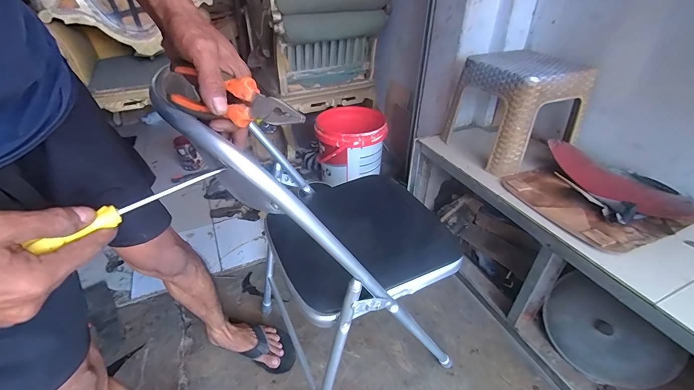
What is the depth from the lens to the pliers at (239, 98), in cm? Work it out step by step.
Edge pixels: (168, 87), (305, 119)
Actual size parallel to the image plane ~ 14.6 cm
Apparent size = sqrt((305 - 168)**2 + (119 - 87)**2) = 141 px
Focal length ~ 320 px
Distance from the camera = focal length * actual size / apparent size = 320 * 14.6 / 141 = 33.1 cm
